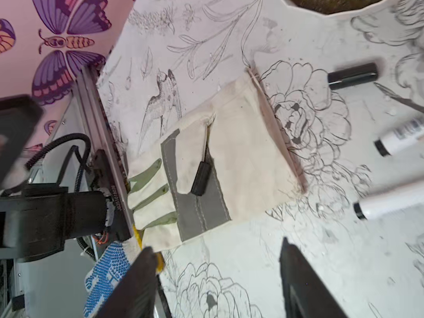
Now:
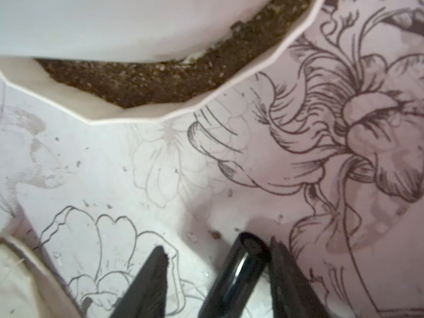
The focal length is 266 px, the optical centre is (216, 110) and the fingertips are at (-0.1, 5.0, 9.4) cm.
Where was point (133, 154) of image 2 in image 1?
[319, 33]
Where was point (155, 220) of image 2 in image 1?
[324, 63]
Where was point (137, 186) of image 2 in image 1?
[318, 48]
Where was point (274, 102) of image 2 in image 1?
[399, 2]
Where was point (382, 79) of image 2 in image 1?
out of view
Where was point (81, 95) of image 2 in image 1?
[304, 9]
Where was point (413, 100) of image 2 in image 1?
out of view
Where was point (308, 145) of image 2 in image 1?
[415, 20]
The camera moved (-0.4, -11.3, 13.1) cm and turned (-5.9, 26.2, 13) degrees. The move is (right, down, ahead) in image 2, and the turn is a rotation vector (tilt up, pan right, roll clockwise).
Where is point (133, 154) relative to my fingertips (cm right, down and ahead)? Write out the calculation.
Same point in image 1: (319, 33)
Lens distortion: small
With the camera's turn undone = (319, 33) rotated by (5.9, -26.2, -13) degrees = (172, 0)
Disparity in y = 0 − 154 = -154 px
Pixels from centre = 0 − 110 = -110 px
Depth = (focal length × move down − pixels from centre × move ahead) ÷ disparity = (266 × (-11.3) − (-110) × 13.1) ÷ (-154) = (-3005.8 − (-1441)) ÷ (-154) = -1564.8 ÷ (-154) = 10.2 cm
Right of the camera = (x − centre x) × depth ÷ focal length = (133 − 216) × 10.2 ÷ 266 = -3.2 cm
Down from the camera = (y − centre y) × depth ÷ focal length = (154 − 110) × 10.2 ÷ 266 = 1.7 cm
Offset = (right, down, depth) − fingertips = (-3.2, 1.7, 10.2) − (-0.1, 5.0, 9.4) = (-3.1, -3.3, 0.8) cm
Between the fingers? no
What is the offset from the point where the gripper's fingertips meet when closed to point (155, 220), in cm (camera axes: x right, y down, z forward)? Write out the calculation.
Same point in image 1: (324, 63)
Lens distortion: small
With the camera's turn undone = (324, 63) rotated by (5.9, -26.2, -13) degrees = (183, 29)
Disparity in y = 29 − 220 = -191 px
Pixels from centre = 29 − 110 = -81 px
Depth = (focal length × move down − pixels from centre × move ahead) ÷ disparity = (266 × (-11.3) − (-81) × 13.1) ÷ (-191) = (-3005.8 − (-1061.1)) ÷ (-191) = -1944.7 ÷ (-191) = 10.2 cm
Right of the camera ≈ -2.4 cm
Down from the camera ≈ 3.9 cm
Offset = (right, down, depth) − fingertips = (-2.4, 3.9, 10.2) − (-0.1, 5.0, 9.4) = (-2.3, -1.1, 0.8) cm
Between the fingers? maybe
